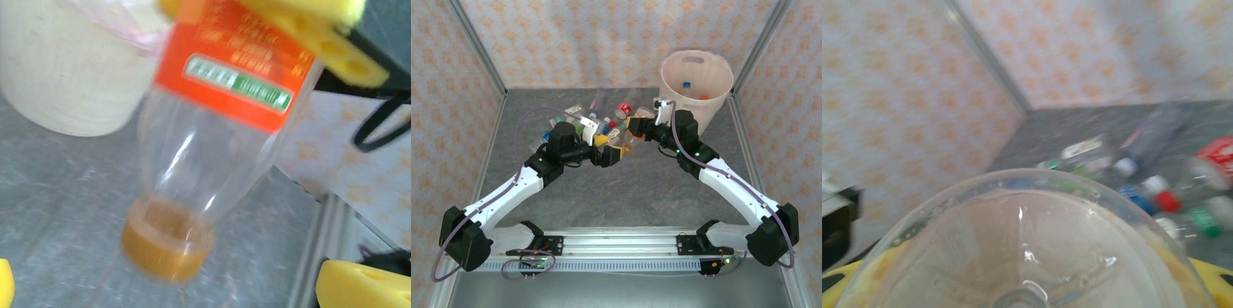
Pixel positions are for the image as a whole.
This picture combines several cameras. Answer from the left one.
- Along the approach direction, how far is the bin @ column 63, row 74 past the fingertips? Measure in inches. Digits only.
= 11.8
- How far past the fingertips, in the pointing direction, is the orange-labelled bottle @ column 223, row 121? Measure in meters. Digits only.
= 0.031
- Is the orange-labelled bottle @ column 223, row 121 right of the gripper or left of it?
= right
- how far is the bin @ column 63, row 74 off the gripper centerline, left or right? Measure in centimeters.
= left 12.1
